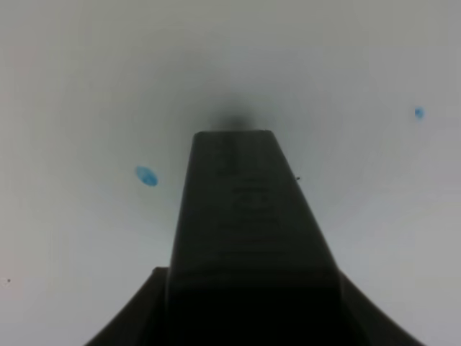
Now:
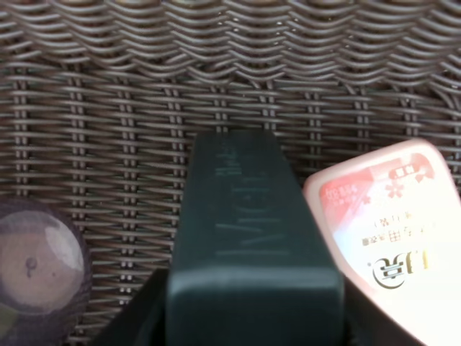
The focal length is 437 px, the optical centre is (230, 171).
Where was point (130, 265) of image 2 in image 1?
out of view
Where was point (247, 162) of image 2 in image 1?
moved
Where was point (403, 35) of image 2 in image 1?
out of view
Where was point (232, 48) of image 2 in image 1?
out of view
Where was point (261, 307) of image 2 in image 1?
moved
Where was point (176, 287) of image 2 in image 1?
moved
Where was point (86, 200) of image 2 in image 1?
out of view
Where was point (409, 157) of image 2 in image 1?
out of view
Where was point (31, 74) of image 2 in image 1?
out of view
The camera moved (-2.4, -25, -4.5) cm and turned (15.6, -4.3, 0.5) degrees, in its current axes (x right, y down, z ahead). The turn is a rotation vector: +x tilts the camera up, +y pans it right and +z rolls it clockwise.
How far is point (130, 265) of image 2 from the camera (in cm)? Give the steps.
In image 1: out of view, so can't triangulate
Depth by eye ≈ 19.7 cm
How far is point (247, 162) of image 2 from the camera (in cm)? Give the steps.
In image 1: it moved, so can't triangulate
Depth by eye ≈ 13.5 cm
